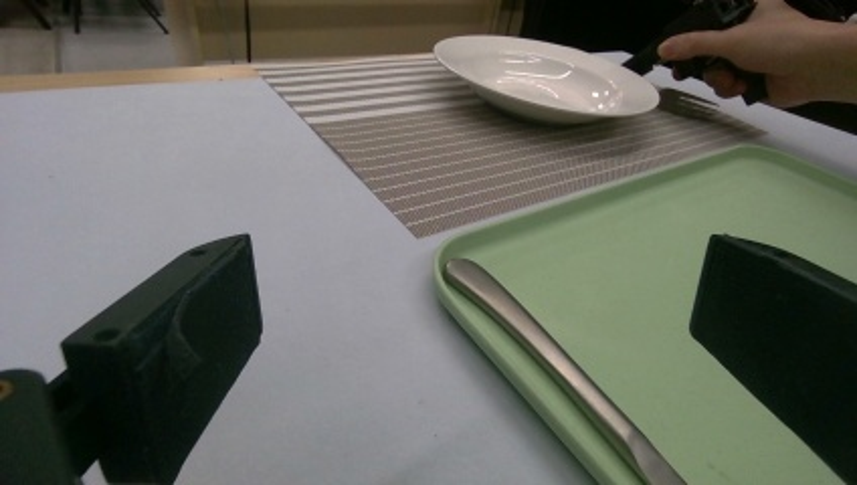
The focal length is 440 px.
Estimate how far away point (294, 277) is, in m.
0.207
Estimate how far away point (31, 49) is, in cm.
219.7
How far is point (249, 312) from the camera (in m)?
0.087
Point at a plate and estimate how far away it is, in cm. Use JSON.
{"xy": [546, 77], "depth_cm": 47.6}
